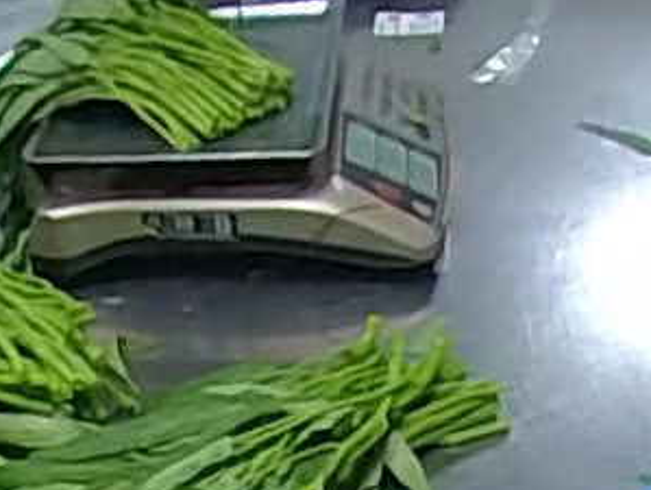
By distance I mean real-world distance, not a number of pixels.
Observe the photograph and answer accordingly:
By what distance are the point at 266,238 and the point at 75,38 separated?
23.1 centimetres

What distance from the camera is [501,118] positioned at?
4.402 feet

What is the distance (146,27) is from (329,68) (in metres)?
0.25

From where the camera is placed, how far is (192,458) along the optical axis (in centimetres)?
78.7

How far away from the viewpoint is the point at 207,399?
0.82m

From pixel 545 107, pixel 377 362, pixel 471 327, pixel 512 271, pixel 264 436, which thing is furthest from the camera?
pixel 545 107

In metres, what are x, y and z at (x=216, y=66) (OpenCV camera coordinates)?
(-0.091, -0.149, 1.079)

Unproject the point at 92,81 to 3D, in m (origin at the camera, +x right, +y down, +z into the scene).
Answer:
(-0.196, -0.137, 1.075)

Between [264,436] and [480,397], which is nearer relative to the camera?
[264,436]

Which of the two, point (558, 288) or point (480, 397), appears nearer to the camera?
point (480, 397)

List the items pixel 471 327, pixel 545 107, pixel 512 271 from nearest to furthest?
pixel 471 327
pixel 512 271
pixel 545 107

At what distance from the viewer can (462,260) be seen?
43.00 inches

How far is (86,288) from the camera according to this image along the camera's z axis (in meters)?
1.08

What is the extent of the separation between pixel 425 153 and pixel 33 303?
0.44 m

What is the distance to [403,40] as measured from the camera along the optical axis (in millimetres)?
1516

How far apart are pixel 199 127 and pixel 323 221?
131mm

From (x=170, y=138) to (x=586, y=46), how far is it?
619 mm

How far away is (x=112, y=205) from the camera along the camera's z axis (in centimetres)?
104.1

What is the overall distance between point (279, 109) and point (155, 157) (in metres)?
0.14

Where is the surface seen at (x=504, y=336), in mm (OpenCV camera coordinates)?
(136, 70, 986)

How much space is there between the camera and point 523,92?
1.41 metres

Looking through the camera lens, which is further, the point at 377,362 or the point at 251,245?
the point at 251,245

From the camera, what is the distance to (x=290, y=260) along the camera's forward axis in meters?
1.05
